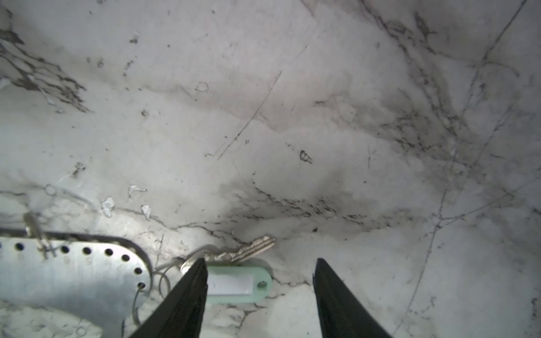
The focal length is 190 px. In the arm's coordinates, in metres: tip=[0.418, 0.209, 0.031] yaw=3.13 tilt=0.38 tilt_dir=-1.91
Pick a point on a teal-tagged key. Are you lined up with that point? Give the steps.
Teal-tagged key: at (236, 284)
Spot straight below the gripper: (256, 250)
Offset right in the picture ≈ -0.012 m
Offset up in the picture ≈ -0.019 m
Picture right, in the arm's axes = (cos(yaw), sin(yaw)) = (cos(3.13), sin(3.13)) = (-1.000, 0.012)
Picture up, in the arm's axes = (-sin(yaw), cos(yaw)) = (-0.012, -1.000)
Move = offset right * picture right + offset up * picture up = -0.012 * (-1.000, 0.012) + (-0.019) * (-0.012, -1.000) = (0.012, 0.019) m
Target = tip + move = (0.418, 0.209) + (0.012, 0.019) = (0.430, 0.228) m
Distance to move = sqrt(0.012^2 + 0.019^2) = 0.022 m
Lined up (within 0.02 m)? 0.022 >= 0.02, so no
